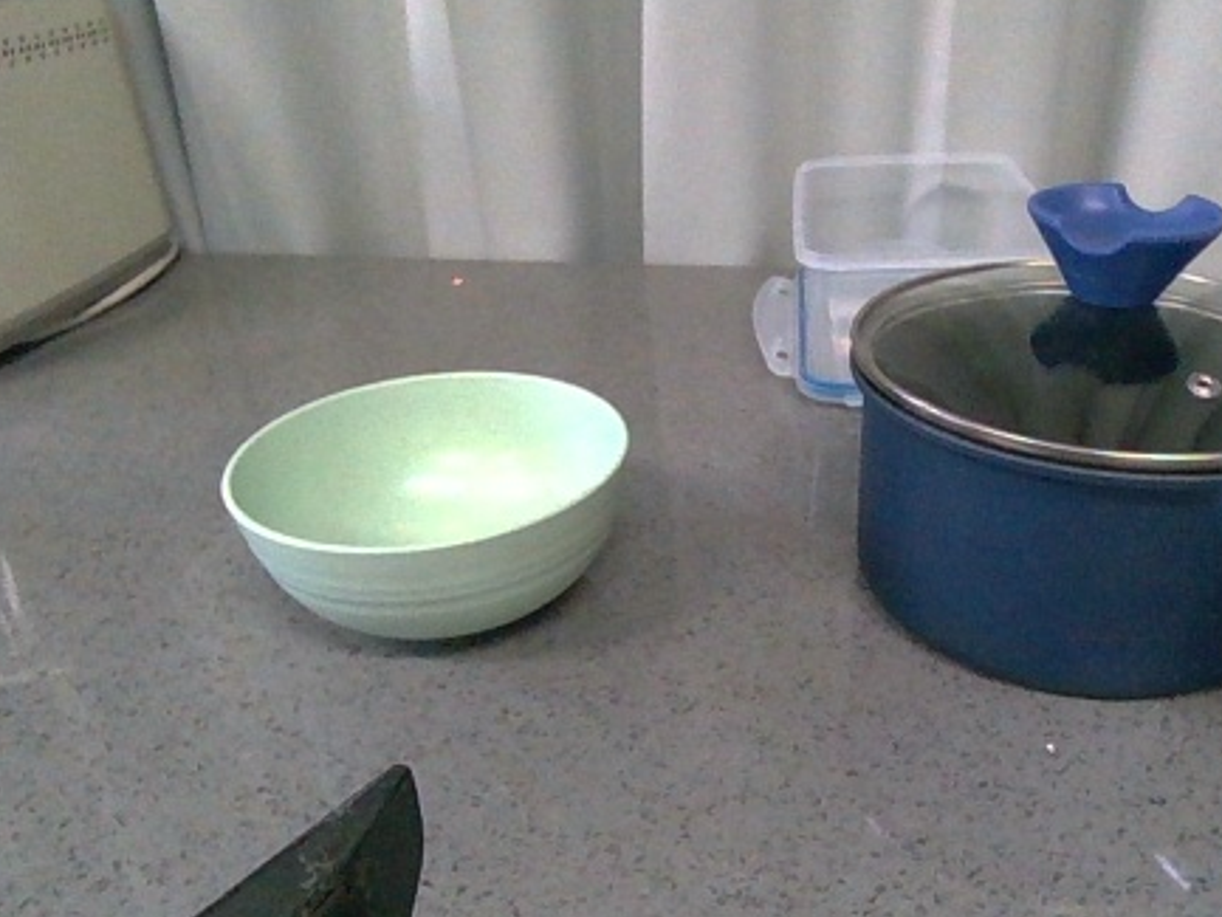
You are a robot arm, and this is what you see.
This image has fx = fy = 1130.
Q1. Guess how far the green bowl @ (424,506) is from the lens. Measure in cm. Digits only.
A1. 42.9

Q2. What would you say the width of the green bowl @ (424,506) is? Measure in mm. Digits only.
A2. 121

